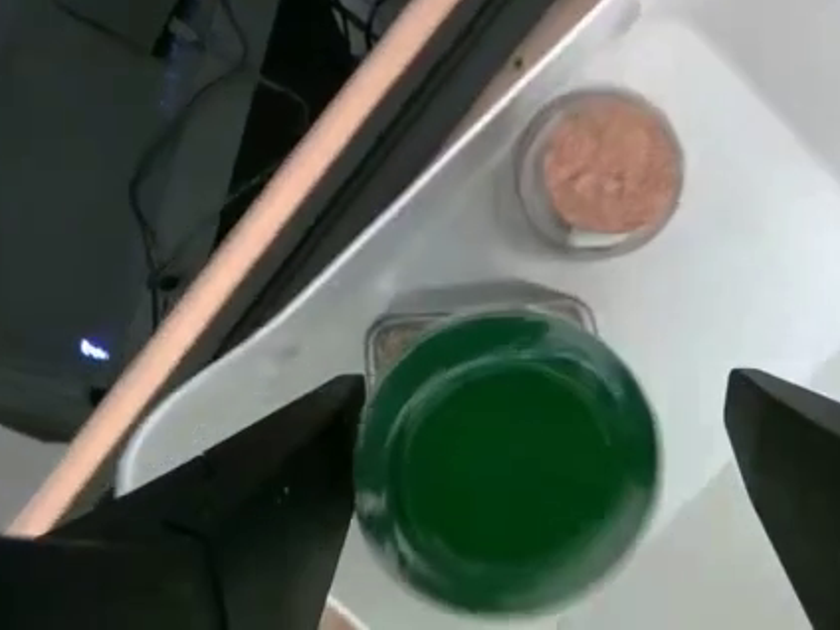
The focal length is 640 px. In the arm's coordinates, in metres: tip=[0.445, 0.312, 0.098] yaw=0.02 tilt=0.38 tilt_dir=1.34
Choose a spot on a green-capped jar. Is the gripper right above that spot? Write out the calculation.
Green-capped jar: at (508, 462)
Going straight down, the gripper lands at: (541, 392)
Error right in the image ≈ -0.009 m
Error up in the image ≈ -0.006 m
Image right, in the arm's axes = (cos(yaw), sin(yaw)) = (cos(0.02), sin(0.02)) = (1.000, 0.020)
Image up, in the arm's axes = (-sin(yaw), cos(yaw)) = (-0.020, 1.000)
Move = error right × image right + error up × image up = -0.009 × (1.000, 0.020) + (-0.006) × (-0.020, 1.000) = (-0.009, -0.006) m
Target = tip + move = (0.445, 0.312) + (-0.009, -0.006) = (0.436, 0.306) m
Distance to move = √((-0.009)² + (-0.006)²) = 0.011 m
Lined up (within 0.02 m)? 0.011 < 0.02, so yes
